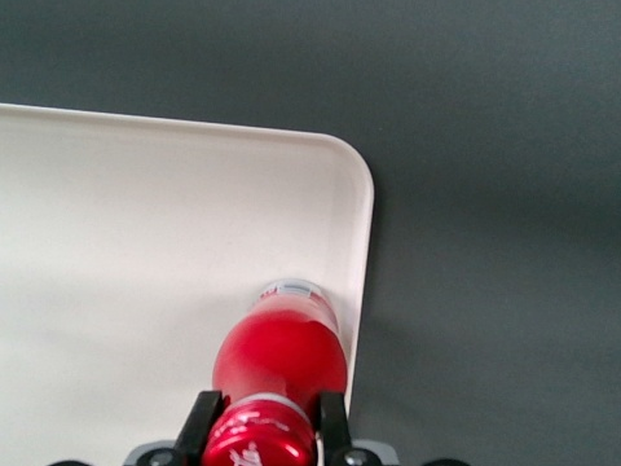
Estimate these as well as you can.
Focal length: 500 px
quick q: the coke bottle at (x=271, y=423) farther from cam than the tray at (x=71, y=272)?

No.

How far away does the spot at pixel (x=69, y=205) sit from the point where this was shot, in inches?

11.7 in.

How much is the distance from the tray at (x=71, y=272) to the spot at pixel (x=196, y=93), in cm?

13.2 cm.

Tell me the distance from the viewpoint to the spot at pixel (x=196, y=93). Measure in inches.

11.8 in.

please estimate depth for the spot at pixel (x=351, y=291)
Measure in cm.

29.1 cm.

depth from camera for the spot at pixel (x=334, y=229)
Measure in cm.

29.3 cm.

